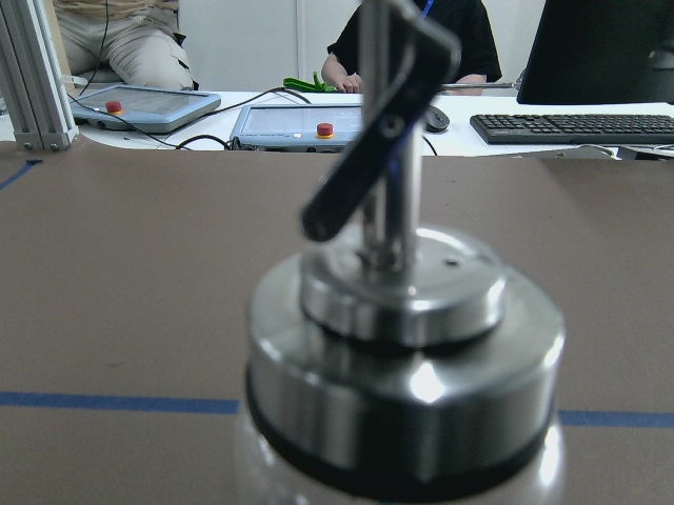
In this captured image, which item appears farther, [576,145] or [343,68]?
[343,68]

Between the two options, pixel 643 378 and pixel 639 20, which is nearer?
pixel 643 378

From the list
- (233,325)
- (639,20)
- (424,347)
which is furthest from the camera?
(639,20)

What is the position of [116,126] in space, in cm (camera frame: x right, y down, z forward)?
(-44.4, -24.9, 97.3)

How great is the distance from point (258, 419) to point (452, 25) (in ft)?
5.602

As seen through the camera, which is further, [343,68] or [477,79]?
[343,68]

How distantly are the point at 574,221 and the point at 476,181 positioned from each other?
11.8 cm

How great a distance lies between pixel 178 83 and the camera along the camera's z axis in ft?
4.402

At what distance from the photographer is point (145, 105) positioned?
1.028 m

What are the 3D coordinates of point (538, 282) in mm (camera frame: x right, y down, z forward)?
(159, 25, 387)

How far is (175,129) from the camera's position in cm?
98.8

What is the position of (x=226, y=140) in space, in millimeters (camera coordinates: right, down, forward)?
(-214, -213, 937)

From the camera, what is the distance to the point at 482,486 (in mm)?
146

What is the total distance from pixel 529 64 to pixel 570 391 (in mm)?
514

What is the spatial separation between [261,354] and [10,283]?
0.323m

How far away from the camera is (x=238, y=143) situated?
2.860 feet

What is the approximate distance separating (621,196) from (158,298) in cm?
47.9

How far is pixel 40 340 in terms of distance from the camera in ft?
1.057

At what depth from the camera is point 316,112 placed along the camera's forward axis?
100.9 centimetres

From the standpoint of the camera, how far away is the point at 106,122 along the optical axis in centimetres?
96.4

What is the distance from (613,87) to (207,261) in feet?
2.058

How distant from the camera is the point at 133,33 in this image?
1.448 meters

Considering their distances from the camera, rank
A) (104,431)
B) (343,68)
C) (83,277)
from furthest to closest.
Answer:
(343,68), (83,277), (104,431)
